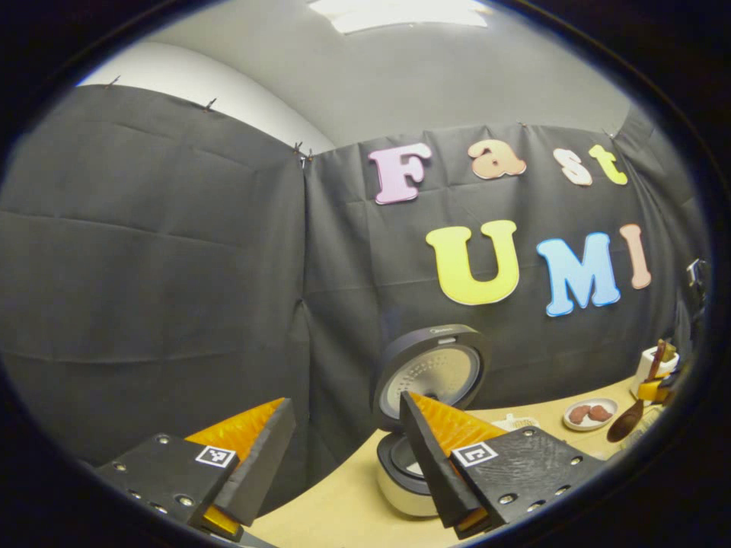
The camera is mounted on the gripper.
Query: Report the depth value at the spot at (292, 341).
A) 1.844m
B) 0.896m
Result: B
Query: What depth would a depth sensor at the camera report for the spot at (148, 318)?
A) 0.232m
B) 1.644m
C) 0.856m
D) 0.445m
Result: D
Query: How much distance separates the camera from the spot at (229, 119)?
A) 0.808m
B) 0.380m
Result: A
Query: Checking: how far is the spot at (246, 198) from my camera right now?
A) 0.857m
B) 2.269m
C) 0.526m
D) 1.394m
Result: A
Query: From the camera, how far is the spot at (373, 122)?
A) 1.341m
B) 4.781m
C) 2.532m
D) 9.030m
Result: C
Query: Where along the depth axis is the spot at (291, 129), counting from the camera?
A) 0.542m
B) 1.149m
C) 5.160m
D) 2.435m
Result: D
